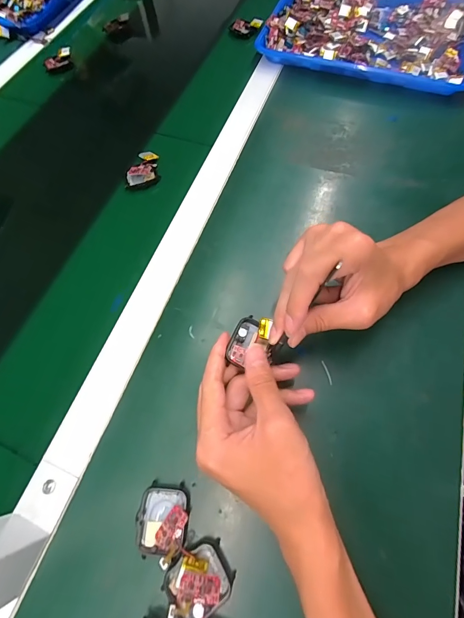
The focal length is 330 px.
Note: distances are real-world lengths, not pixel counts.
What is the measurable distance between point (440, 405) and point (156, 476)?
0.262 meters

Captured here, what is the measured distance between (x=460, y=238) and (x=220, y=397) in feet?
0.872

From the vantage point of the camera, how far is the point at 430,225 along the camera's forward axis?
325mm

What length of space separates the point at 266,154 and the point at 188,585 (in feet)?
1.447

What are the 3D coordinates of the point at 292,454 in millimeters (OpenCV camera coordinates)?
(41, 93, 244)

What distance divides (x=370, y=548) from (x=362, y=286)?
0.651 ft

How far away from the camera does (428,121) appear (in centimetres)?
43.5

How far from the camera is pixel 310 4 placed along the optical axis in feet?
1.624

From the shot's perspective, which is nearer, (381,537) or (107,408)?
(381,537)

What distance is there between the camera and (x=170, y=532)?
0.290m

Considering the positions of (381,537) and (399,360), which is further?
(399,360)

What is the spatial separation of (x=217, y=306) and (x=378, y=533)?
229 millimetres

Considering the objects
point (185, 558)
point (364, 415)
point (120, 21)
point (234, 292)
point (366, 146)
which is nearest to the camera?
point (185, 558)

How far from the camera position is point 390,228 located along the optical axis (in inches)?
15.38

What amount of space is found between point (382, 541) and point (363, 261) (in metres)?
0.217

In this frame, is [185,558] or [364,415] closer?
[185,558]

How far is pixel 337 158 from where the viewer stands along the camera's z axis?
416 mm

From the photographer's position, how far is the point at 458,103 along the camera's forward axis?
0.434m

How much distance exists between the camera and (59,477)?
318 mm

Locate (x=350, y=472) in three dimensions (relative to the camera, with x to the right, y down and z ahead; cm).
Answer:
(9.8, 12.9, 30.3)

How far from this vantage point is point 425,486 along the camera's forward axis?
0.308 metres

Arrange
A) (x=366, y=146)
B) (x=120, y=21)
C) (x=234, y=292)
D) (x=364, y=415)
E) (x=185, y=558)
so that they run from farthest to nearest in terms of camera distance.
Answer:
(x=120, y=21) → (x=366, y=146) → (x=234, y=292) → (x=364, y=415) → (x=185, y=558)

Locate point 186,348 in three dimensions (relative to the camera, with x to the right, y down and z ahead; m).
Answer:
(-0.045, 0.033, 0.346)
